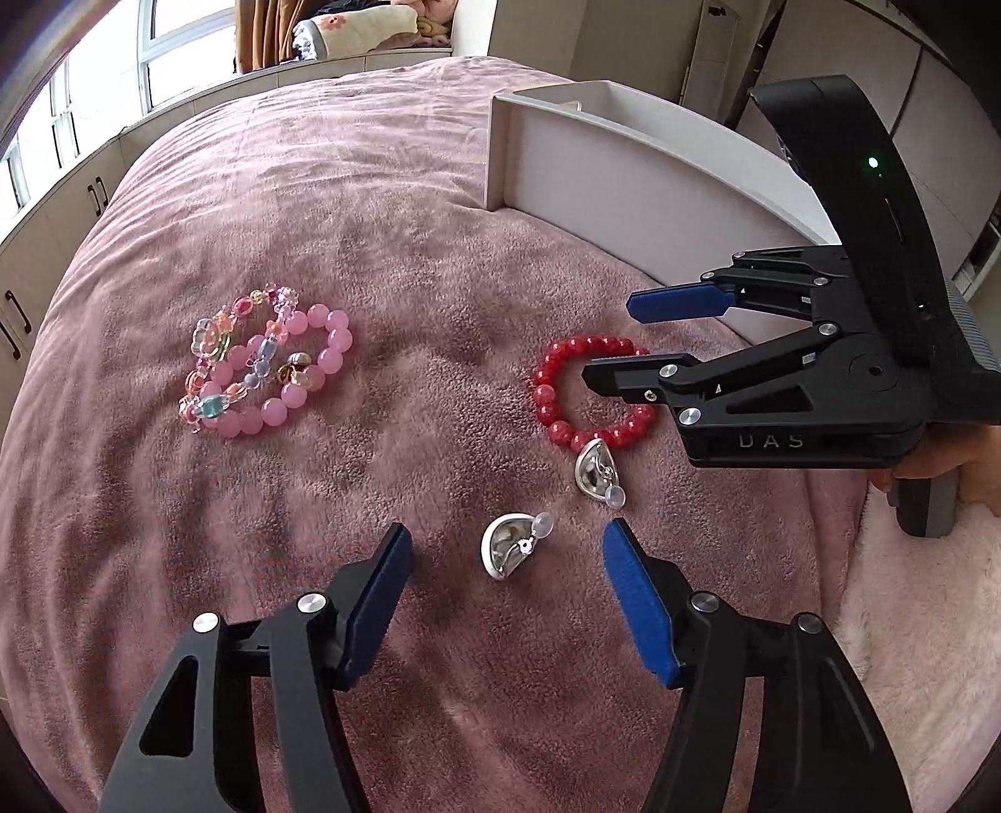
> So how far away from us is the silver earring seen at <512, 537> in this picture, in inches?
5.2 inches
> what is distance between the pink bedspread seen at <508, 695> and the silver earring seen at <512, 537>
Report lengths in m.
0.058 metres
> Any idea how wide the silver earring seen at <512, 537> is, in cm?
1.7 centimetres
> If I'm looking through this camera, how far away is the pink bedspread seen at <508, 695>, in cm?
10.9 centimetres
